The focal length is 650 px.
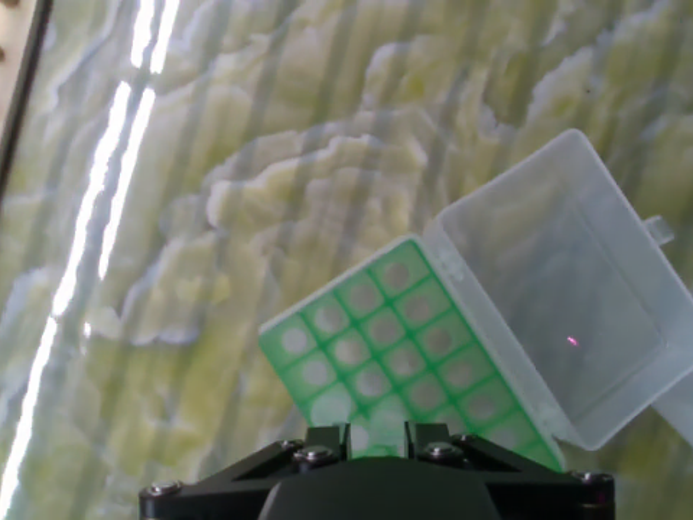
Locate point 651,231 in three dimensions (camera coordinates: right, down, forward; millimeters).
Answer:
(190, -17, 395)

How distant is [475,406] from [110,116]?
0.310m

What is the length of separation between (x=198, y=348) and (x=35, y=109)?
19.3cm

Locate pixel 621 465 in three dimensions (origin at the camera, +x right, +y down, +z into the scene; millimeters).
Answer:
(172, 129, 401)

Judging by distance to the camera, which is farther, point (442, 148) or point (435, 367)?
point (442, 148)

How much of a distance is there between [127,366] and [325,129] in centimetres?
20.4

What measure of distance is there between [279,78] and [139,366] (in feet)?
0.691

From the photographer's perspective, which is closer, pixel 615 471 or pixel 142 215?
pixel 615 471

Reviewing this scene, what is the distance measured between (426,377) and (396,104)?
0.659 feet

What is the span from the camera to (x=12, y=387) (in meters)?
0.458

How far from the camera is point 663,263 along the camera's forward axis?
0.311 m

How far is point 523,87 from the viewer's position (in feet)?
1.321

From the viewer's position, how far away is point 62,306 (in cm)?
45.2

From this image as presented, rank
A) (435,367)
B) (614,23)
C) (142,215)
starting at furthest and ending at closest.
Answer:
(142,215) → (614,23) → (435,367)

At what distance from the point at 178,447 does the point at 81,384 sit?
3.05 inches

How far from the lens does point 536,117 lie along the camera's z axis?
40.2cm

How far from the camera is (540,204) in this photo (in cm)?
40.3

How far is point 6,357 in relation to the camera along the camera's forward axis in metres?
0.458

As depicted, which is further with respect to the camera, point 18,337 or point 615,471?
point 18,337

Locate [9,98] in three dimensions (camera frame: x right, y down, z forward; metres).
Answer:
(-0.220, -0.106, 0.445)

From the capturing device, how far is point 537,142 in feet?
1.321

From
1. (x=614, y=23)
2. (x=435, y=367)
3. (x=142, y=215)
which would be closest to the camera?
(x=435, y=367)

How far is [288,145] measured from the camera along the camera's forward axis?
42.6cm
